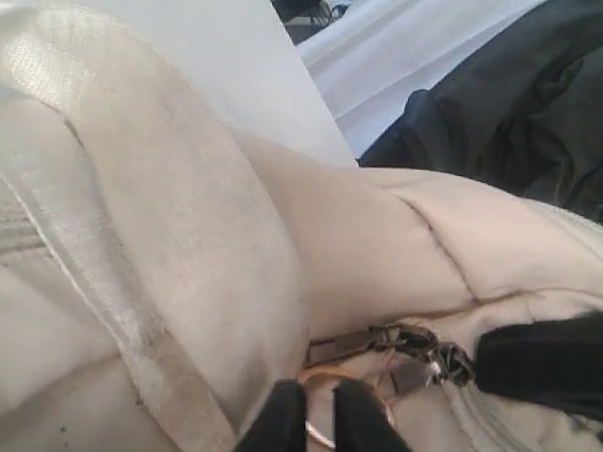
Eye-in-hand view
The sideways correction needed to align the end effector with the bag near 137,263 is 5.0 cm left.
The gripper's remaining advance to be level with the bag near 137,263 is 5.7 cm.
